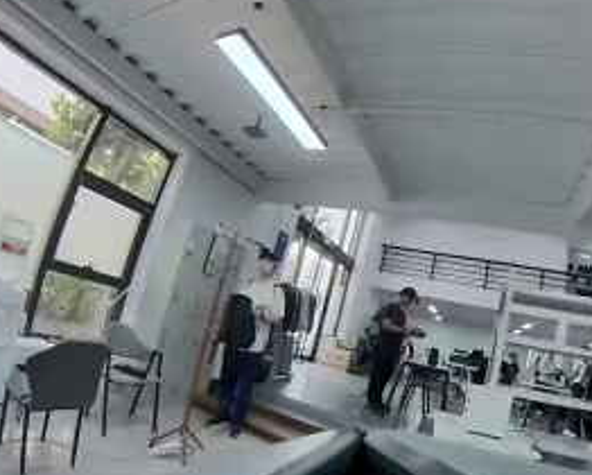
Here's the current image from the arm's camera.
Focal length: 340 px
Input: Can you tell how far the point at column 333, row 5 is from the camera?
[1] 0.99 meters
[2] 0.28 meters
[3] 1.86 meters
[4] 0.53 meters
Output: [3] 1.86 meters
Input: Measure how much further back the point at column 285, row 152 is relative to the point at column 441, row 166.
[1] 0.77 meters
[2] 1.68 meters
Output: [1] 0.77 meters
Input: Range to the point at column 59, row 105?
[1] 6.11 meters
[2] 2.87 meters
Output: [2] 2.87 meters
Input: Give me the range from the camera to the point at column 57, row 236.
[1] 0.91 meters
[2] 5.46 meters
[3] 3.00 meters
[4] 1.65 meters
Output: [3] 3.00 meters
